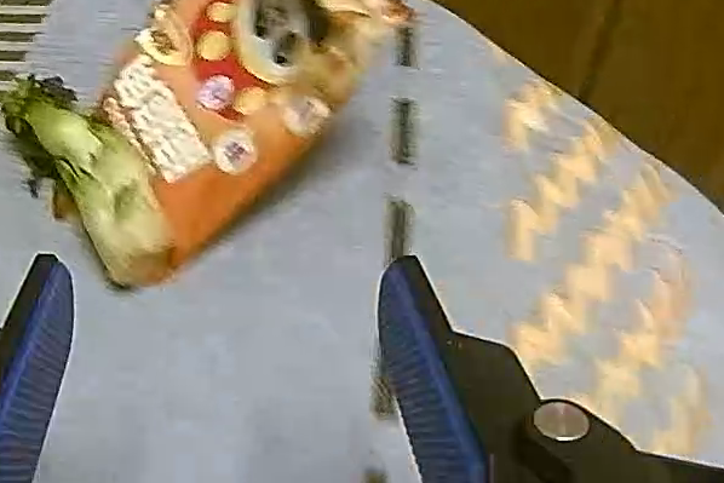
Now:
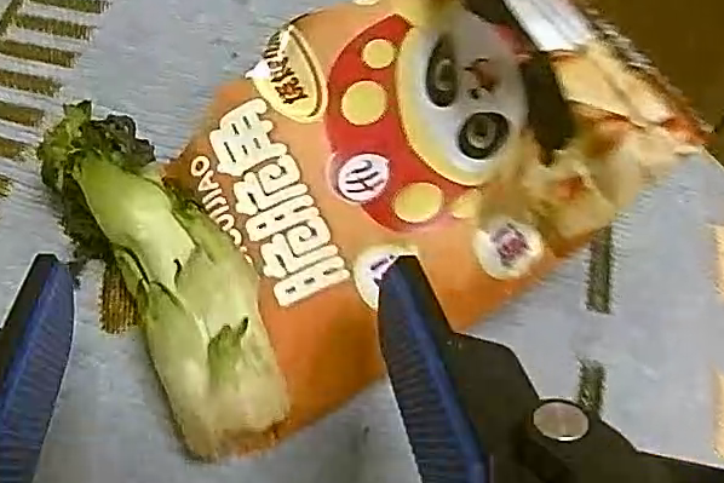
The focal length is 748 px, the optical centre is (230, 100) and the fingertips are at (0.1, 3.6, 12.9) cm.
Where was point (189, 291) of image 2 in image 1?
[100, 170]
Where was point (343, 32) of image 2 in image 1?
[196, 1]
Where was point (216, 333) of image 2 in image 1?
[117, 191]
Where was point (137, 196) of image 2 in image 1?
[65, 120]
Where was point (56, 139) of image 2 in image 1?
[12, 99]
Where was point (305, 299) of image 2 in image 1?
[184, 177]
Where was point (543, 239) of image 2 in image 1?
[324, 103]
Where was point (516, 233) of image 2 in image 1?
[310, 105]
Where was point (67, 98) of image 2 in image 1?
[20, 78]
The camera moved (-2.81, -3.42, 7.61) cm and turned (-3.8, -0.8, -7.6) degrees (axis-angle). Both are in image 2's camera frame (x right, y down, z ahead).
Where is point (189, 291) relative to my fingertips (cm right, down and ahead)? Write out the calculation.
Same point in image 1: (100, 170)
Lens distortion: small
Without the rotation = (100, 170) rotated by (3.8, 0.8, 7.6) degrees = (106, 103)
Disparity in y = 103 - 291 = -188 px
Pixels from centre = 103 - 100 = 3 px
Depth = (focal length × move down - pixels from centre × move ahead) / disparity = (748 × (-3.42) - 3 × 7.61) / (-188) = (-2558.16 - 22.83) / (-188) = -2580.99 / (-188) = 13.7 cm
Right of the camera = (x - centre x) × depth / focal length = (189 - 230) × 13.7 / 748 = -0.8 cm
Down from the camera = (y - centre y) × depth / focal length = (291 - 100) × 13.7 / 748 = 3.5 cm
From the fingertips = (right, down, depth) - fingertips = (-0.8, 3.5, 13.7) - (0.1, 3.6, 12.9) = (-0.9, -0.1, 0.8) cm
Would the fingertips close on that exact spot? maybe
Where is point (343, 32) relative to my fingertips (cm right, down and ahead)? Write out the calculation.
Same point in image 1: (196, 1)
Lens distortion: small
Without the rotation = (196, 1) rotated by (3.8, 0.8, 7.6) degrees = (223, -53)
Disparity in x = 223 - 343 = -120 px
Pixels from centre = 223 - 230 = -7 px
Depth = (focal length × move right - pixels from centre × move ahead) / disparity = (748 × (-2.81) - (-7) × 7.61) / (-120) = (-2101.88 - (-53.27)) / (-120) = -2048.61 / (-120) = 17.1 cm
Right of the camera = (x - centre x) × depth / focal length = (343 - 230) × 17.1 / 748 = 2.6 cm
Down from the camera = (y - centre y) × depth / focal length = (32 - 100) × 17.1 / 748 = -1.6 cm
From the fingertips = (right, down, depth) - fingertips = (2.6, -1.6, 17.1) - (0.1, 3.6, 12.9) = (2.5, -5.2, 4.2) cm
Would the fingertips close on that exact spot? no
